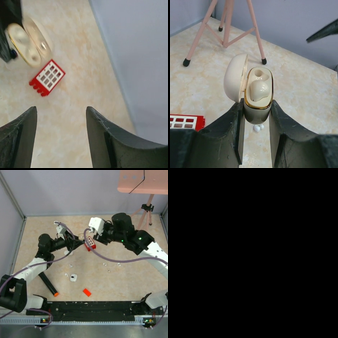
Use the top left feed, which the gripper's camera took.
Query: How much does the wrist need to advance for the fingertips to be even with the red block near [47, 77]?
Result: 23.7 centimeters
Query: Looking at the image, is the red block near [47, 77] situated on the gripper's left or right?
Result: left
